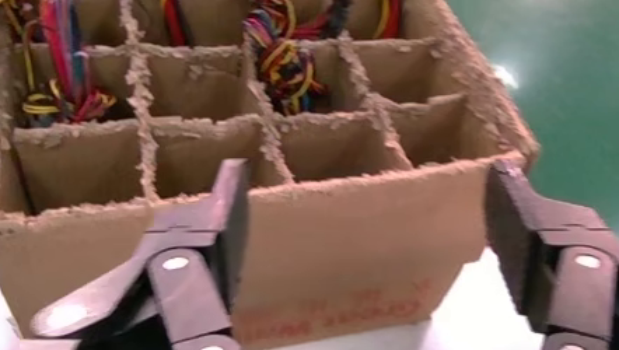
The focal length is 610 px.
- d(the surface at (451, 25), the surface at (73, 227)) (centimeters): 36.3
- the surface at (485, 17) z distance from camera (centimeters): 226.7
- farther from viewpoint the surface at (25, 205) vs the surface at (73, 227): surface at (25, 205)
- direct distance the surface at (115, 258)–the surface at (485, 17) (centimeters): 212.3
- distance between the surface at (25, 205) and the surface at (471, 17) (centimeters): 206.2
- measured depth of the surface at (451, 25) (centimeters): 54.9
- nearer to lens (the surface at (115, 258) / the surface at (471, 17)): surface at (115, 258)
